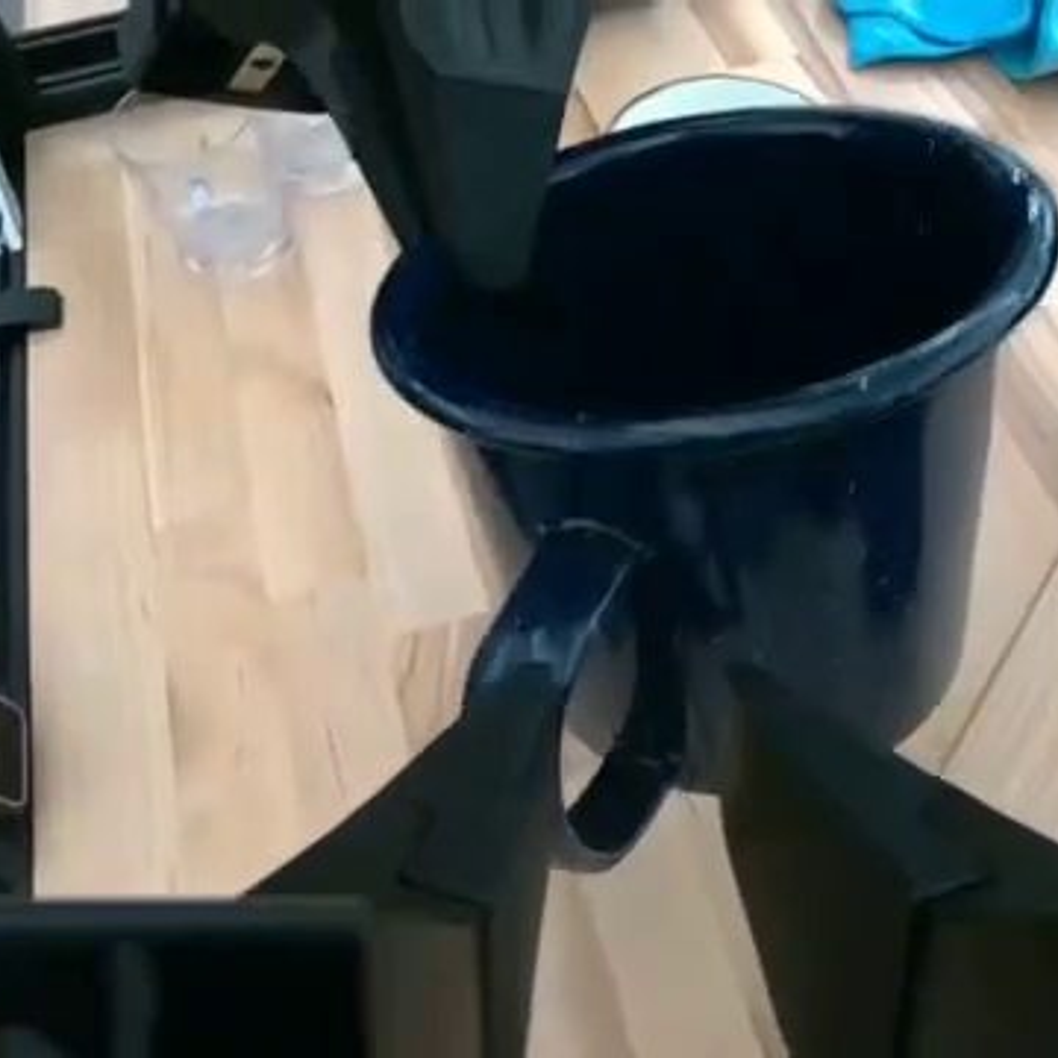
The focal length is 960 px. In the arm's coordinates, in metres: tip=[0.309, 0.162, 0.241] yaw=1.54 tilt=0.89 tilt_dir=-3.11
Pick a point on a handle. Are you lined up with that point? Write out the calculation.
Handle: at (586, 598)
Going straight down, the gripper lands at: (643, 960)
Error right in the image ≈ -0.007 m
Error up in the image ≈ 0.014 m
Image right, in the arm's axes = (cos(yaw), sin(yaw)) = (cos(1.54), sin(1.54)) = (0.031, 1.000)
Image up, in the arm's axes = (-sin(yaw), cos(yaw)) = (-1.000, 0.031)
Move = error right × image right + error up × image up = -0.007 × (0.031, 1.000) + 0.014 × (-1.000, 0.031) = (-0.014, -0.007) m
Goal = tip + move = (0.309, 0.162) + (-0.014, -0.007) = (0.295, 0.155) m
Length of the move = √((-0.014)² + (-0.007)²) = 0.016 m
Lined up (within 0.02 m)? 0.016 < 0.02, so yes
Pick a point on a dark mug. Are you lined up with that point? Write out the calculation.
Dark mug: at (750, 342)
Going straight down, the gripper lands at: (643, 960)
Error right in the image ≈ 0.025 m
Error up in the image ≈ 0.095 m
Image right, in the arm's axes = (cos(yaw), sin(yaw)) = (cos(1.54), sin(1.54)) = (0.031, 1.000)
Image up, in the arm's axes = (-sin(yaw), cos(yaw)) = (-1.000, 0.031)
Move = error right × image right + error up × image up = 0.025 × (0.031, 1.000) + 0.095 × (-1.000, 0.031) = (-0.094, 0.028) m
Goal = tip + move = (0.309, 0.162) + (-0.094, 0.028) = (0.215, 0.190) m
Length of the move = √((-0.094)² + 0.028²) = 0.098 m
Lined up (within 0.02 m)? 0.098 ≥ 0.02, so no
